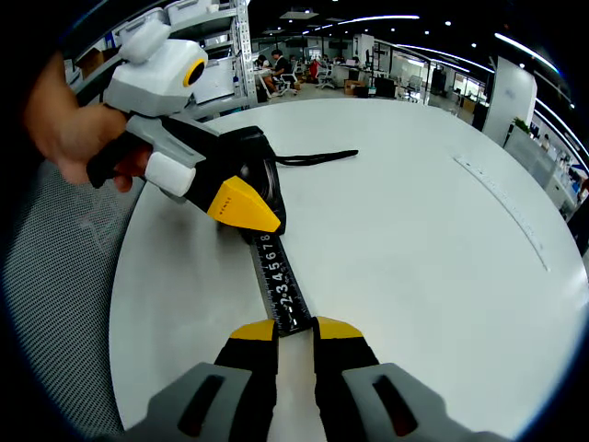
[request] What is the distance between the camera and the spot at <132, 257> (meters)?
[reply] 0.165 meters.
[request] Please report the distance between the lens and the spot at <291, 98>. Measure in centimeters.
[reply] 327.6 centimeters.
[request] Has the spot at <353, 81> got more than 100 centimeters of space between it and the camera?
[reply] Yes.
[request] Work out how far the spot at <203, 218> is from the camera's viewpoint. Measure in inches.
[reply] 7.7 inches.
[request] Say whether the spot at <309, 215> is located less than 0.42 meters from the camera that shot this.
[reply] Yes.
